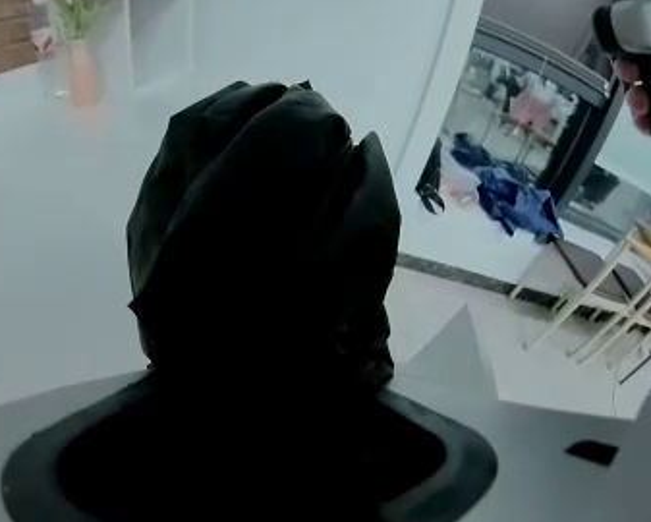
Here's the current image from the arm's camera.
> What's the distance between the surface at (395, 76) and the umbrella located at (261, 246) in metres? Format: JSON
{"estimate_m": 1.097}
> Less than 0.099 metres between the lens and the umbrella located at (261, 246)? Format: JSON
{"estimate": true}
> For the surface at (391, 53) and the surface at (93, 182), which is farther from the camera? Format: JSON
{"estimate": "surface at (391, 53)"}
> Which of the surface at (97, 142) and the surface at (458, 236) is the camera farther from? Format: JSON
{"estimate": "surface at (458, 236)"}
> distance the surface at (458, 236) and the surface at (391, 53)
Measure in metres. Format: JSON
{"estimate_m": 0.849}
